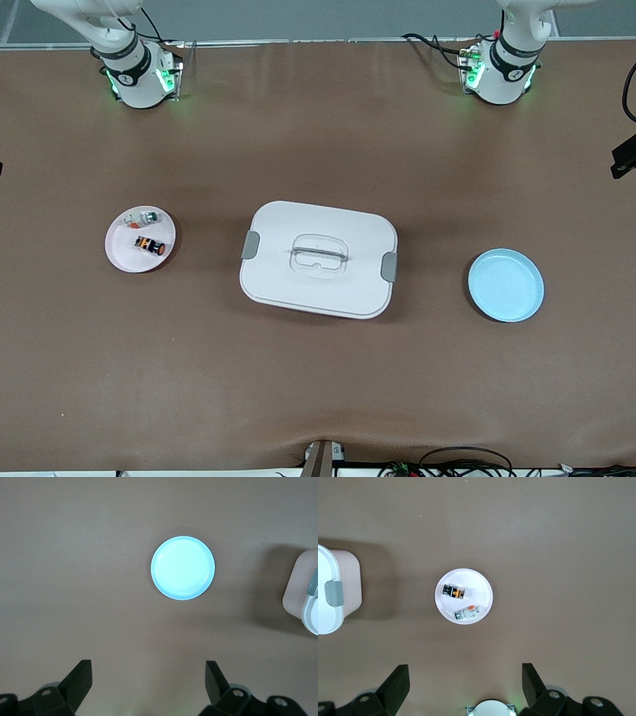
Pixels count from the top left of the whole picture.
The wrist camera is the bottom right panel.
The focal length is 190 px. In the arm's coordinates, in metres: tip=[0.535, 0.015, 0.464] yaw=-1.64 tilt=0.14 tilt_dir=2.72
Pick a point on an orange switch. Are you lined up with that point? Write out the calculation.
Orange switch: at (454, 593)
Spot straight below the gripper: (480, 580)
Error right in the picture ≈ -0.077 m
Error up in the picture ≈ -0.034 m
Picture right, in the arm's axes = (cos(yaw), sin(yaw)) = (cos(-1.64), sin(-1.64)) = (-0.069, -0.998)
Picture up, in the arm's axes = (-sin(yaw), cos(yaw)) = (0.998, -0.069)
Move = error right × picture right + error up × picture up = -0.077 × (-0.069, -0.998) + (-0.034) × (0.998, -0.069) = (-0.029, 0.079) m
New position = tip + move = (0.535, 0.015) + (-0.029, 0.079) = (0.506, 0.094) m
Distance to move = √((-0.029)² + 0.079²) = 0.084 m
Lined up (within 0.02 m)? 0.084 ≥ 0.02, so no
